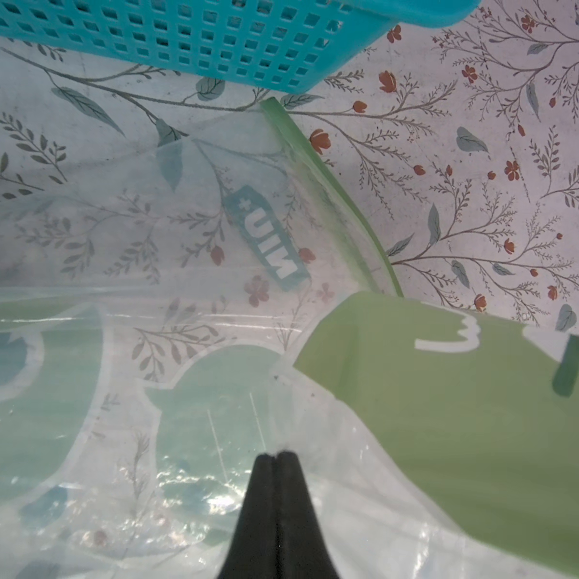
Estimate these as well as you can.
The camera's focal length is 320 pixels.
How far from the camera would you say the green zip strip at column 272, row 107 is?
approximately 8.0 inches
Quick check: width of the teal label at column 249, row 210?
approximately 0.9 inches
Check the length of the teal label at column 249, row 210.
approximately 2.5 inches
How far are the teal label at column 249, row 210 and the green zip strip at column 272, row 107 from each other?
approximately 2.5 inches
